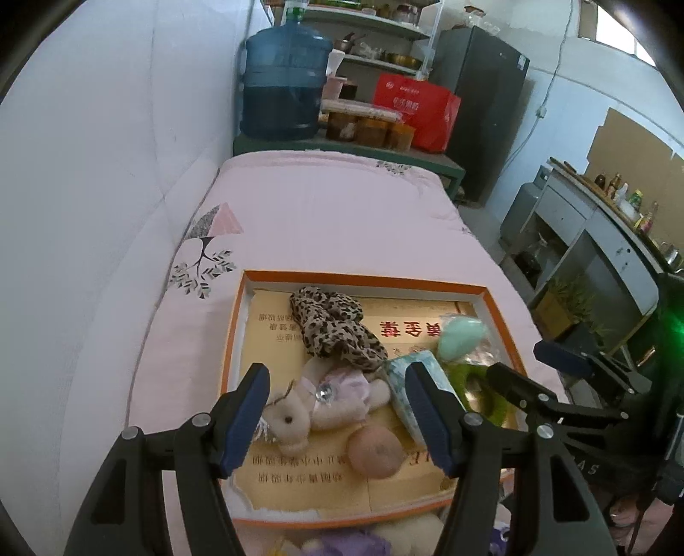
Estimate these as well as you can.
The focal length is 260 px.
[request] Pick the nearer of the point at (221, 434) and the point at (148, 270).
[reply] the point at (221, 434)
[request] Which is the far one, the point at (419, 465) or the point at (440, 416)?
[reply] the point at (419, 465)
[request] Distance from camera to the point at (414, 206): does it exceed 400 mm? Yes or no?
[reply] yes
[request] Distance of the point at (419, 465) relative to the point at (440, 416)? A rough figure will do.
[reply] 153 mm
